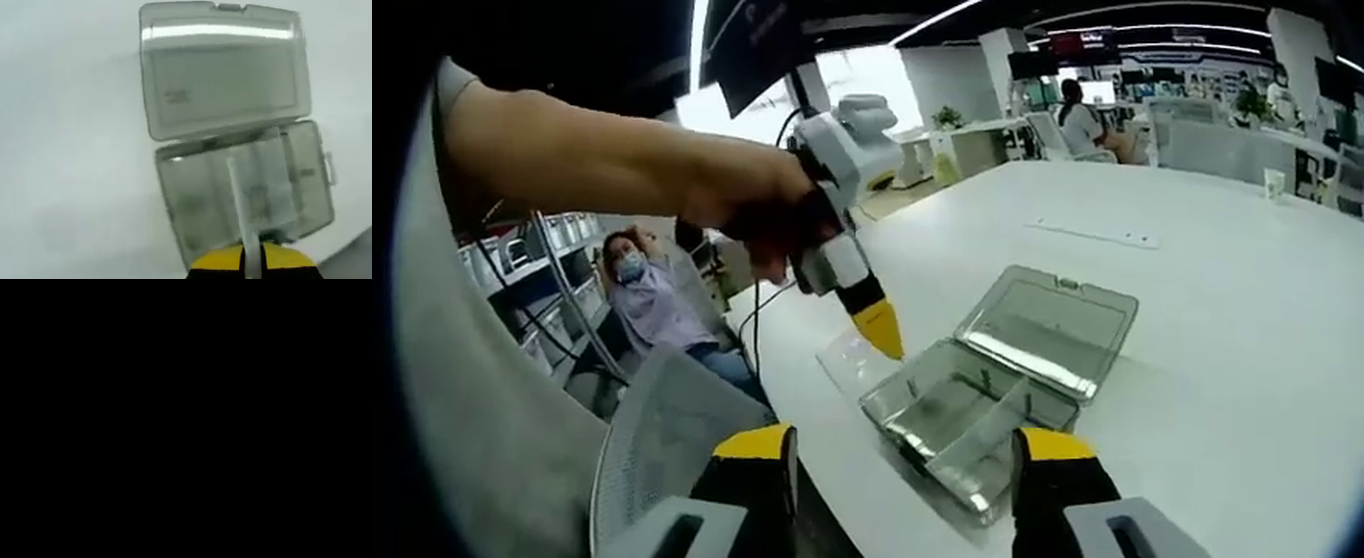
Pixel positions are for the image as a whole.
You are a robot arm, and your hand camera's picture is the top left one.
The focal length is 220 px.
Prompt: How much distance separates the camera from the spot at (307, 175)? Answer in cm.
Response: 20.6 cm

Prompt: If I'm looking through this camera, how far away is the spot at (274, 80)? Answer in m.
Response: 0.196 m

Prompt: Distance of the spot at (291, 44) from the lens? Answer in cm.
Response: 19.2 cm

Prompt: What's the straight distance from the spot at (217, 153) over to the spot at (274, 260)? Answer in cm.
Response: 15.0 cm

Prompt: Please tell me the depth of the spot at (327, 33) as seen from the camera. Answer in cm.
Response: 28.0 cm

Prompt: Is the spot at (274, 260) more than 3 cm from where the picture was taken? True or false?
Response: True

